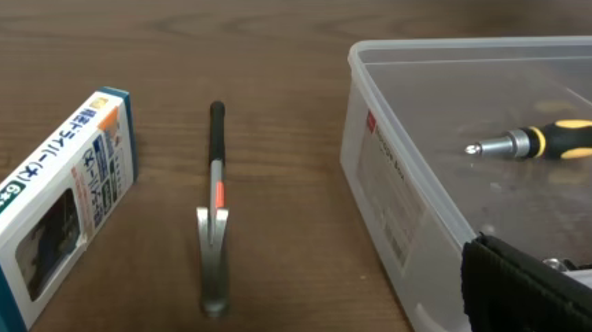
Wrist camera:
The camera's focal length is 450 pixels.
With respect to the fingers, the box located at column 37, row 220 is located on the left.
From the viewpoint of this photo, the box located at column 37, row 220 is 21.8 centimetres away.
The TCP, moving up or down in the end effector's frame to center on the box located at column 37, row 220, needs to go 7.5 centimetres down.
